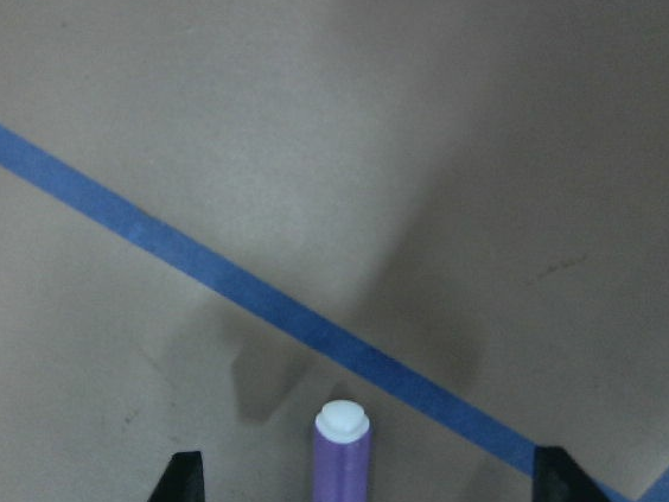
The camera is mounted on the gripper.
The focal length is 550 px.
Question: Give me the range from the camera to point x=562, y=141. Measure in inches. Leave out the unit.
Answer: 5.4

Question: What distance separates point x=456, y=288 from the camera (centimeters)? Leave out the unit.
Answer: 14.9

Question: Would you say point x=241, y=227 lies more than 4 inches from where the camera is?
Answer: Yes

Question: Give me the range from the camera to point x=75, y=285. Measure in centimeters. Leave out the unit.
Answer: 15.4

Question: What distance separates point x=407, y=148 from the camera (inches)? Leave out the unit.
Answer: 5.5

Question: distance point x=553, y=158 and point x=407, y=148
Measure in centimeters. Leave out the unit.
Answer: 3.6

